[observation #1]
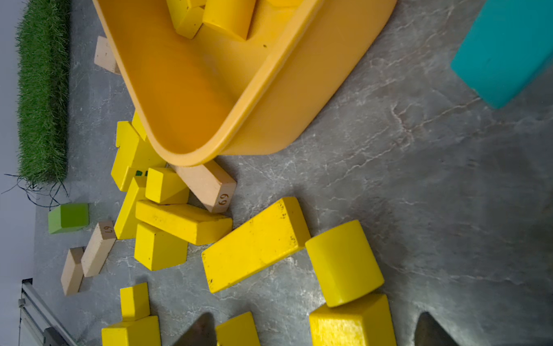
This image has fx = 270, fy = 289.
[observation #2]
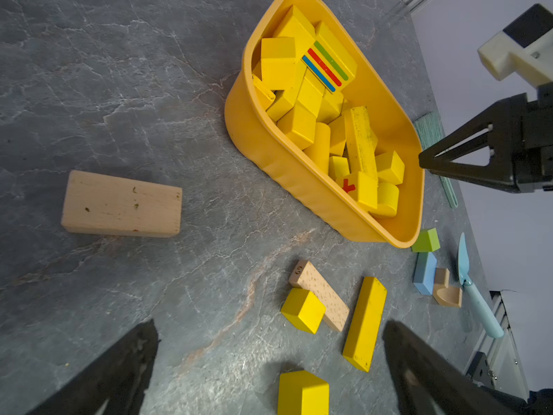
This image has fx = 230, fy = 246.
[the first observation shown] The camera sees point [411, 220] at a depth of 0.13 metres.
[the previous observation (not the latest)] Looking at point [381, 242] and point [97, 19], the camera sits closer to point [381, 242].
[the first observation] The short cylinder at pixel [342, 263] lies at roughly 0.12 metres from the camera.
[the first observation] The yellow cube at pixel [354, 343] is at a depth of 0.11 metres.
